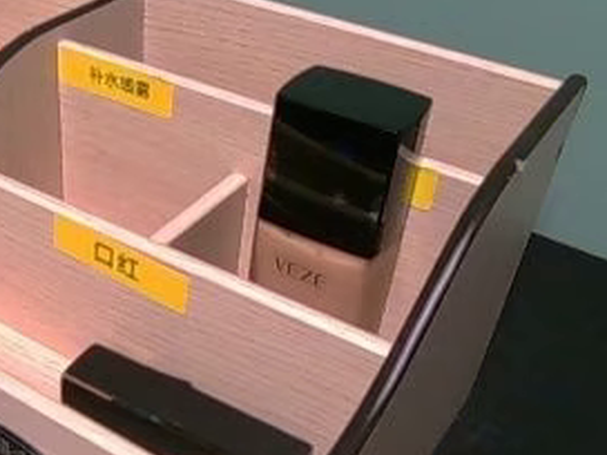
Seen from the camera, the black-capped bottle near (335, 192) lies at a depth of 9.8 inches.
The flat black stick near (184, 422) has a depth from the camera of 9.8 inches.
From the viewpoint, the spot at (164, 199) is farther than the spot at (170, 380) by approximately 2.2 inches.
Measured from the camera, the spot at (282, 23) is 12.9 inches away.
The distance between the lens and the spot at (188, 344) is 10.1 inches.
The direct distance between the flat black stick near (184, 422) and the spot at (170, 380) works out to 0.7 inches.
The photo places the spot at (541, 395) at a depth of 14.8 inches.
